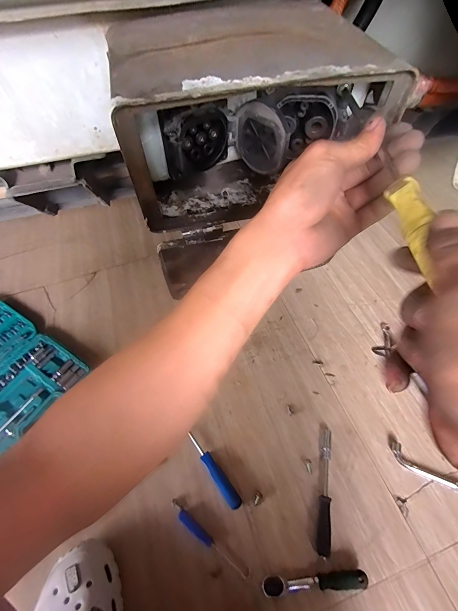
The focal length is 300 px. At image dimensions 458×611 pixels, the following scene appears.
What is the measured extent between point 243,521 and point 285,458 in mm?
122

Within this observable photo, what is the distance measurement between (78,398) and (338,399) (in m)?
0.527

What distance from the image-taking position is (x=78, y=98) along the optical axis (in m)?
0.355

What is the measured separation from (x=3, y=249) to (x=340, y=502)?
1061 millimetres

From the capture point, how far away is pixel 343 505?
19.73 inches

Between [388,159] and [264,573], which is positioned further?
[264,573]

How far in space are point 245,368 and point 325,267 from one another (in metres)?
0.354

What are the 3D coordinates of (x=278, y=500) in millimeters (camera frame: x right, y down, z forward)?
(84, 333, 518)

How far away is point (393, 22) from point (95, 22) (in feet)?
1.320

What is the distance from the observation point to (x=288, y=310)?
731 mm

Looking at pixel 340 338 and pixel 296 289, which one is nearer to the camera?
pixel 340 338

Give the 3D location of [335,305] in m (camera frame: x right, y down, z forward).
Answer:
(0.256, 0.000, 0.725)

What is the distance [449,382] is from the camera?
0.134m

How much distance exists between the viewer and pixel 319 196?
0.213 meters

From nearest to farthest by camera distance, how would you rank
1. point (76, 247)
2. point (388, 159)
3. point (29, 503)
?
point (29, 503) < point (388, 159) < point (76, 247)

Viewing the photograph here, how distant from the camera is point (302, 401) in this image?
0.611m

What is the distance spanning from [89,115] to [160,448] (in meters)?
0.397

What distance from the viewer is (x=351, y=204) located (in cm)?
25.8

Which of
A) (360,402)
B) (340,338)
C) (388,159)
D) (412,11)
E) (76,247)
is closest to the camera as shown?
(388,159)

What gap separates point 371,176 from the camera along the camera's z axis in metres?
0.243

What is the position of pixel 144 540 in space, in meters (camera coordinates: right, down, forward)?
(-0.136, 0.377, 0.488)

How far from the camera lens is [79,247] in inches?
35.15
